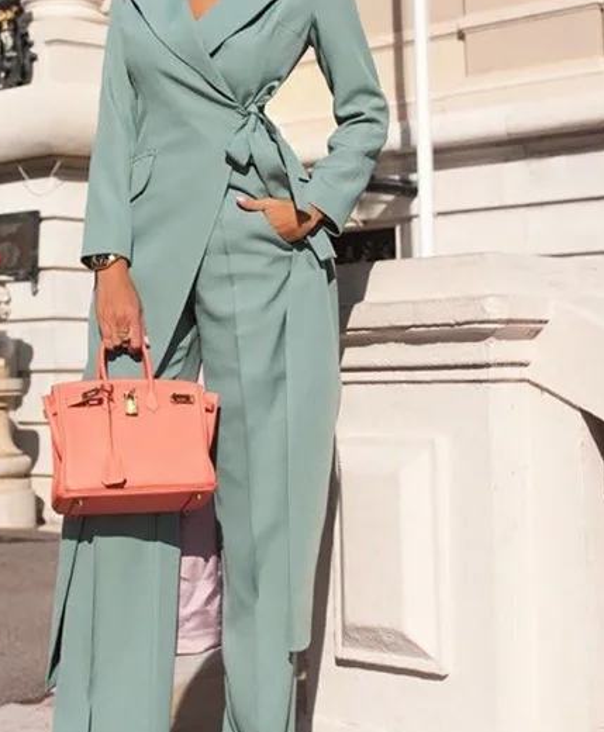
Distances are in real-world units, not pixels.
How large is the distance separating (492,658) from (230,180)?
3.47ft

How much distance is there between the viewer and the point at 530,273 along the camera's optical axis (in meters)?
2.73

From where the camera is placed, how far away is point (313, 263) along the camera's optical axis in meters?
2.47

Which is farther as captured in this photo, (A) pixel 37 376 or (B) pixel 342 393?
(A) pixel 37 376

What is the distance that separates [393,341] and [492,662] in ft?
2.18

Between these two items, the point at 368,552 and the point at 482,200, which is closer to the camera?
the point at 368,552

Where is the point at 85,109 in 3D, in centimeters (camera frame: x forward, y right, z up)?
(1019, -172, 205)

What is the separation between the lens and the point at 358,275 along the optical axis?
2.82 m

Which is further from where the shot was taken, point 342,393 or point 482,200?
point 482,200

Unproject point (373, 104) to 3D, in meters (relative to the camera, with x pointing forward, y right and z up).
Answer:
(2.57, 0.14, 0.52)

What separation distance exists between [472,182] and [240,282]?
7697 millimetres

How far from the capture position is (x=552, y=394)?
2686mm

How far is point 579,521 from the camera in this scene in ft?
8.89

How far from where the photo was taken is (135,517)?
2.41 m

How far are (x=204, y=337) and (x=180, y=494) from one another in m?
0.35

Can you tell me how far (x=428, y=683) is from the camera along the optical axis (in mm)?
2715

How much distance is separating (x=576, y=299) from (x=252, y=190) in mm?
716

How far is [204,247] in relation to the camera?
242 cm

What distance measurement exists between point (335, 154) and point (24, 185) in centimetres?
840

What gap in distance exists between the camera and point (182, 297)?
7.94ft

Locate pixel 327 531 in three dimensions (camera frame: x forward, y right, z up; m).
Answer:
(2.87, 0.05, -0.36)
